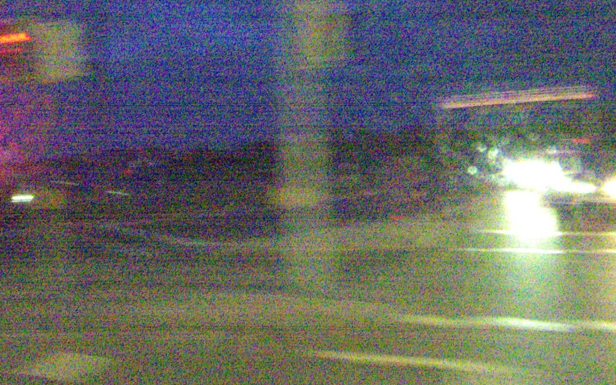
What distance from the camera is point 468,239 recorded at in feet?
35.3

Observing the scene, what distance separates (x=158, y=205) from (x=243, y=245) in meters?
9.49

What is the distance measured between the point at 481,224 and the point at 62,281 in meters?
9.13

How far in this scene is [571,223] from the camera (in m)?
13.4

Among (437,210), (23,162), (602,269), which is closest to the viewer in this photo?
(602,269)

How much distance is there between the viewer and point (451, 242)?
1042cm

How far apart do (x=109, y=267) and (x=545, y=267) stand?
589cm

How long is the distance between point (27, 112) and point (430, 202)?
16.0 metres

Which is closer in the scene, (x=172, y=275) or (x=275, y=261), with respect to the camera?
(x=172, y=275)

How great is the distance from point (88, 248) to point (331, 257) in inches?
178

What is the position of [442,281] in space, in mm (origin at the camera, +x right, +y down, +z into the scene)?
(1528, 991, 7117)

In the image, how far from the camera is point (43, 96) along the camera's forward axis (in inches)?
237

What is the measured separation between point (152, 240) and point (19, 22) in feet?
20.0

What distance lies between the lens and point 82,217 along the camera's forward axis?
14.5 m

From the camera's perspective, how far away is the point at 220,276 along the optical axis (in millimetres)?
7360

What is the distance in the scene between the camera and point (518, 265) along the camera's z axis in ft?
27.0

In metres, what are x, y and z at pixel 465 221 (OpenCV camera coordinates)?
(3.47, 0.62, 13.75)

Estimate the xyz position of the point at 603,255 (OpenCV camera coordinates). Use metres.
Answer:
(4.22, 0.87, 9.10)

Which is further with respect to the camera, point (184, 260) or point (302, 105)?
point (184, 260)

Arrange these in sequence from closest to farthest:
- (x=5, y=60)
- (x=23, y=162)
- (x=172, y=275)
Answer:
(x=5, y=60) < (x=172, y=275) < (x=23, y=162)

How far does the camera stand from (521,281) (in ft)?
23.4

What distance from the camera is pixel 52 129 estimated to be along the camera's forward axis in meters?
6.10
